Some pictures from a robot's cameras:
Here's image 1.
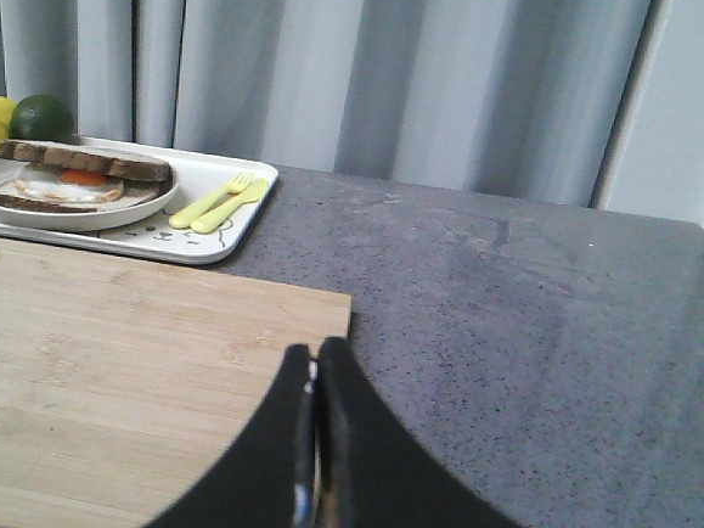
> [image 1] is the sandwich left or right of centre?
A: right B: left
B
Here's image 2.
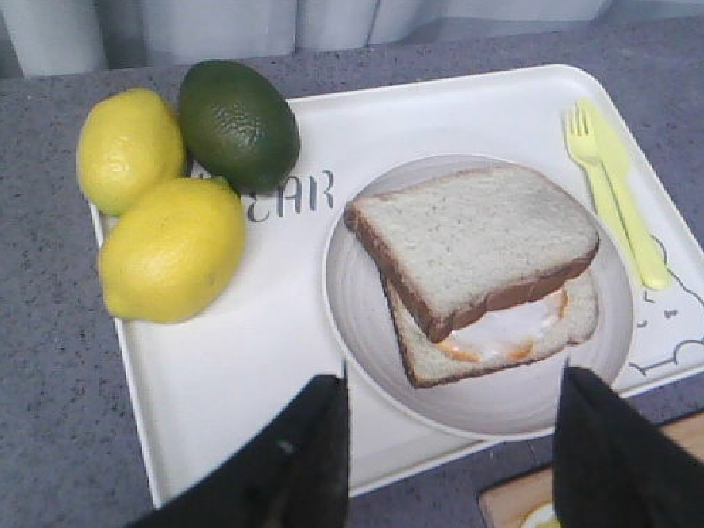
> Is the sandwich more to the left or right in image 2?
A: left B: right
B
